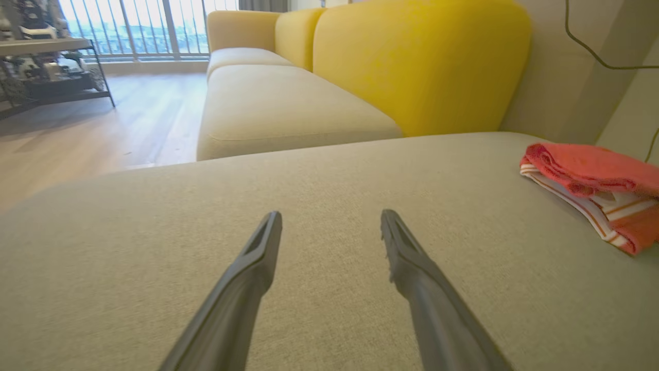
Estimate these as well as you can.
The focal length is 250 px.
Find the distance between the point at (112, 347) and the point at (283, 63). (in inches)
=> 69.8 inches
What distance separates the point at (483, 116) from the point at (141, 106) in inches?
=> 86.8 inches
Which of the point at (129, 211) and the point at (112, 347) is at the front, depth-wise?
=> The point at (112, 347)
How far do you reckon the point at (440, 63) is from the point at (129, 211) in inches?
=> 28.2 inches
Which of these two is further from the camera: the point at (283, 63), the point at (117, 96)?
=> The point at (117, 96)
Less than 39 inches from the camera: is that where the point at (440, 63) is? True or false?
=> True
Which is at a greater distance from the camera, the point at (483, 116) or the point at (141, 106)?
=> The point at (141, 106)
